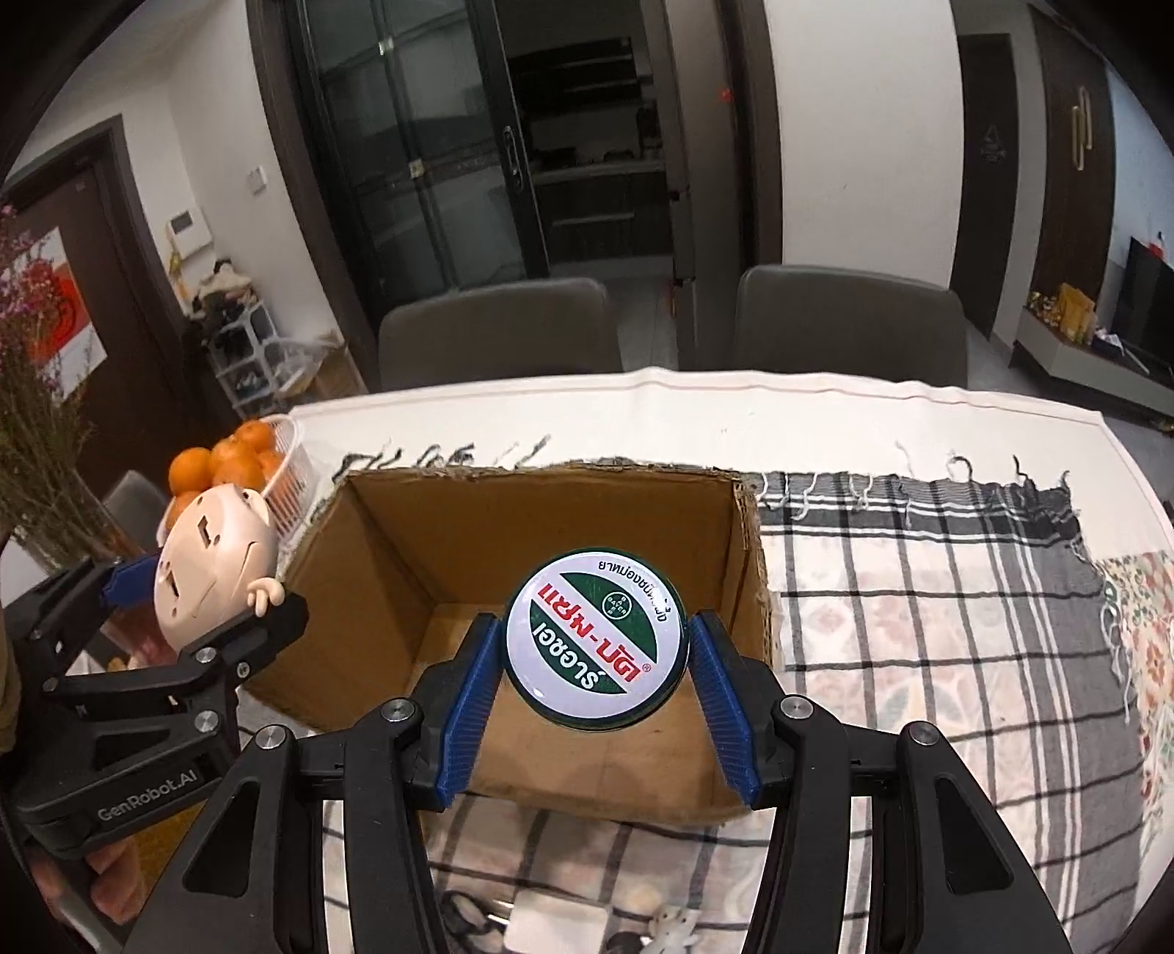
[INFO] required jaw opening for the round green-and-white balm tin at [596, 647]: 0.045 m
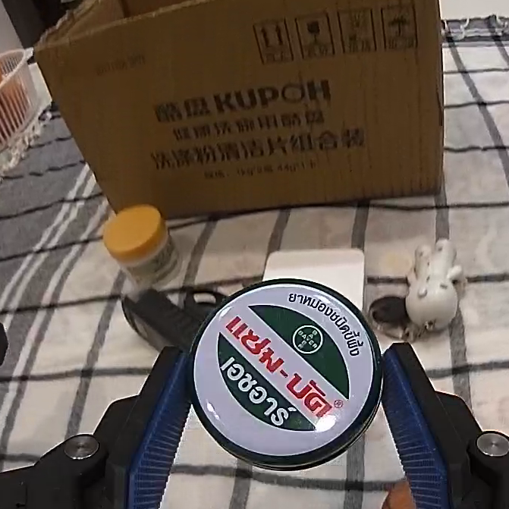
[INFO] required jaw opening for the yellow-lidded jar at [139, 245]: 0.036 m
